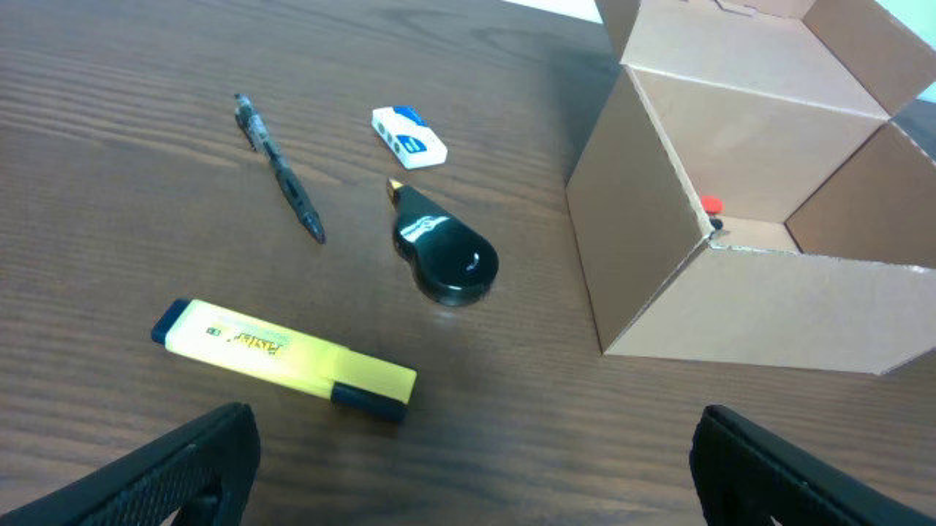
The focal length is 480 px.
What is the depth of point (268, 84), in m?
0.348
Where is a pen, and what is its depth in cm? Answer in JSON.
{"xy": [244, 114], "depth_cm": 30.9}
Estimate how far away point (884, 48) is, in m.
0.318
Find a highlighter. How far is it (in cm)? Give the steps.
Location: (202, 330)
Opposite edges: (160, 318), (409, 395)
Size in pixels = √((409 − 160)² + (395 − 318)²) = 261 px
Physical size ≈ 11.5 cm
Distance = focal length × physical size / size in pixels = 480 × 11.5 / 261 = 21.1 cm
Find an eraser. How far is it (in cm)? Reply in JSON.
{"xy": [414, 143], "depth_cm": 31.5}
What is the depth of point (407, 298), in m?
0.257
